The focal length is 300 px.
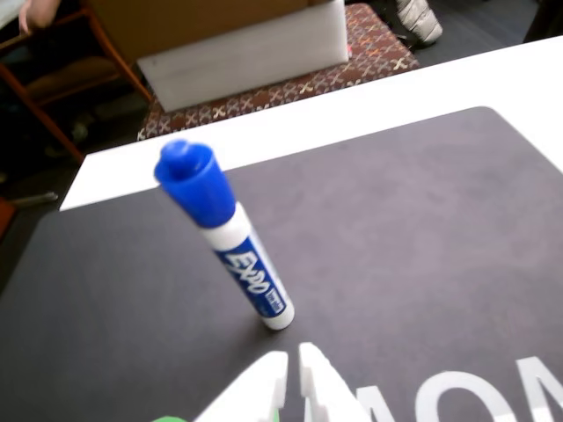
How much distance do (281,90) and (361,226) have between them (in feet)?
1.653

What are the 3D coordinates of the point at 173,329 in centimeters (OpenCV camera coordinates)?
(-6.2, 6.7, 18.0)

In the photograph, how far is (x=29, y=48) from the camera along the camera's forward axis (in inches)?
51.02

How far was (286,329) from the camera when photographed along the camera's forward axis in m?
0.165

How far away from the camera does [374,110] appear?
273 millimetres

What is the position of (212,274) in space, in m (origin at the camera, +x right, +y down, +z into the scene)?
(-0.044, 0.039, 0.199)

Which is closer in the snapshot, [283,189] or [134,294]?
[134,294]

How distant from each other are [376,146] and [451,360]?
0.158m

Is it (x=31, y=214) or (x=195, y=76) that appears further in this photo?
(x=31, y=214)

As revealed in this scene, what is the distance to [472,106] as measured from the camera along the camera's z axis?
0.251 metres

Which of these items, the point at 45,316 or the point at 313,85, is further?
the point at 313,85

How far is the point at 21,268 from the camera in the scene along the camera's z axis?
0.800ft

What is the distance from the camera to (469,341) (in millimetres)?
143

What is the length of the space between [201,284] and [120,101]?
92.63 inches

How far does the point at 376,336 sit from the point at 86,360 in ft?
0.547

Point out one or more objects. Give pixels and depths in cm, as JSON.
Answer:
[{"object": "blue marker", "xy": [224, 236], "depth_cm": 10.3}]

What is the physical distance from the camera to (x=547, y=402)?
0.396 feet

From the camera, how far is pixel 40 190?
1.614 metres
